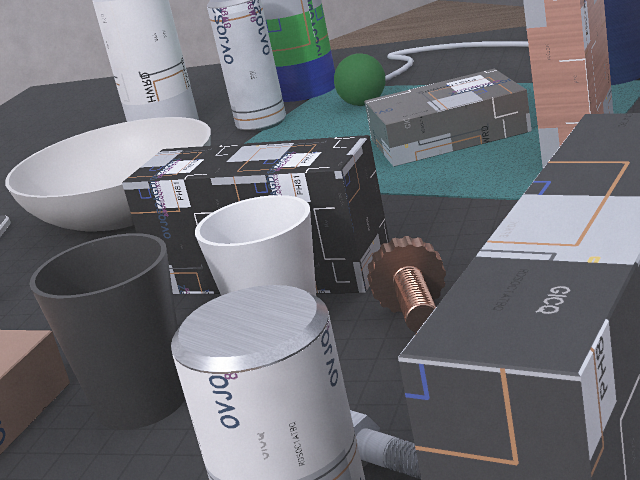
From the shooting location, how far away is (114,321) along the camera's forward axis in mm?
560

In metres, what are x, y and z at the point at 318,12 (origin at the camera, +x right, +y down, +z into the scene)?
(-0.002, -0.241, 1.107)

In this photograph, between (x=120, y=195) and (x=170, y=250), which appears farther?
(x=120, y=195)

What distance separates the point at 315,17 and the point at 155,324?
0.604 metres

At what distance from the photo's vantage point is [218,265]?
2.031 ft

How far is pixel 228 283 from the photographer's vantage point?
2.045 ft

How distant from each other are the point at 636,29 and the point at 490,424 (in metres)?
0.716

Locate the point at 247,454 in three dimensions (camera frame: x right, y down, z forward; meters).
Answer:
(-0.029, 0.086, 0.416)

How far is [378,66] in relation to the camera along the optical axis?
1044 millimetres

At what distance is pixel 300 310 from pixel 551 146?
0.429 meters

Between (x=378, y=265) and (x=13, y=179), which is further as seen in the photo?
(x=13, y=179)

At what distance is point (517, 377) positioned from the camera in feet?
1.002

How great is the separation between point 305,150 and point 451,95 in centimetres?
25.1

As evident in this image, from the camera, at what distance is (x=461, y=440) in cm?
32.7

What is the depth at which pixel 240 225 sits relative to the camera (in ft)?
2.187

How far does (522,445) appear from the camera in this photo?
31.6 centimetres

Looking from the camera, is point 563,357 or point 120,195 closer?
point 563,357
